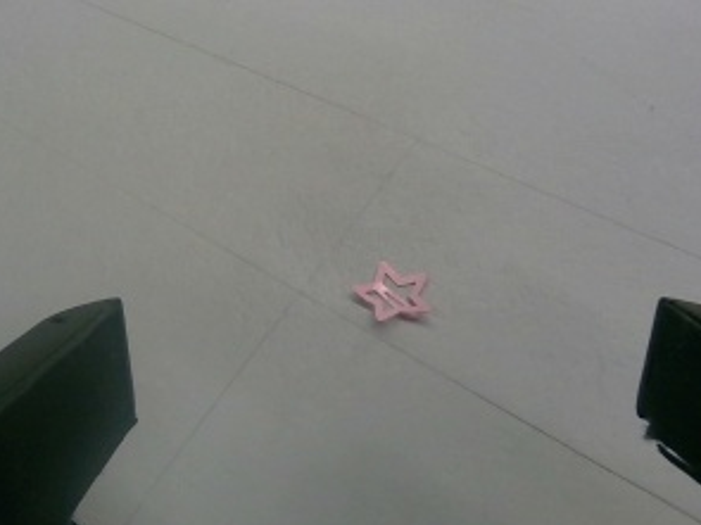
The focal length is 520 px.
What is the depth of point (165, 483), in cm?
17.4
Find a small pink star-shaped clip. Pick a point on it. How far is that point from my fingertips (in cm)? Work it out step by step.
Where the fingertips would meet: pixel (377, 314), depth: about 11.2 cm
Small pink star-shaped clip: pixel (390, 305), depth: about 19.8 cm
Ahead = object depth - fingertip depth = 19.8 - 11.2 = 8.6 cm
Right of the fingertips: about 1.2 cm
Down from the fingertips: about 0.1 cm
Straight-line distance = sqrt(ahead^2 + right^2 + down^2) = sqrt(8.6^2 + 1.2^2 + 0.1^2) = 8.7 cm
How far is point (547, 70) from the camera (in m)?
0.252
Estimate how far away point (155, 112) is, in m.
0.258
